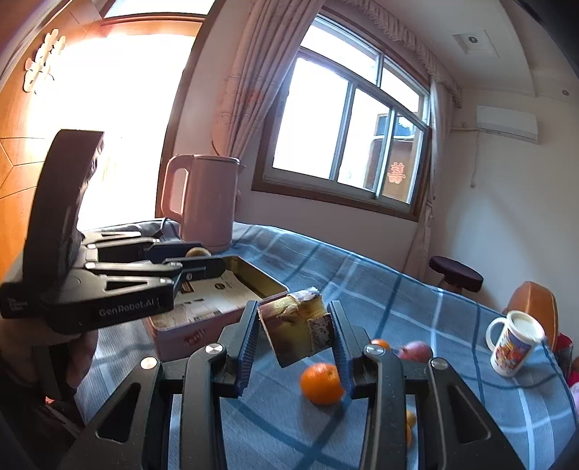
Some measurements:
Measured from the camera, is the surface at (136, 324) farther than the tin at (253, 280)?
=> no
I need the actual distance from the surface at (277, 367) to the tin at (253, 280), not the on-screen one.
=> 18.2 centimeters
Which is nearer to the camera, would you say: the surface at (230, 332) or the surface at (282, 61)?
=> the surface at (230, 332)
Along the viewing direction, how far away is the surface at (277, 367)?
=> 21.8 centimeters
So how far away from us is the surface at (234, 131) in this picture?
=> 103.9 centimeters
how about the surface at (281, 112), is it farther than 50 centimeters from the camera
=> yes
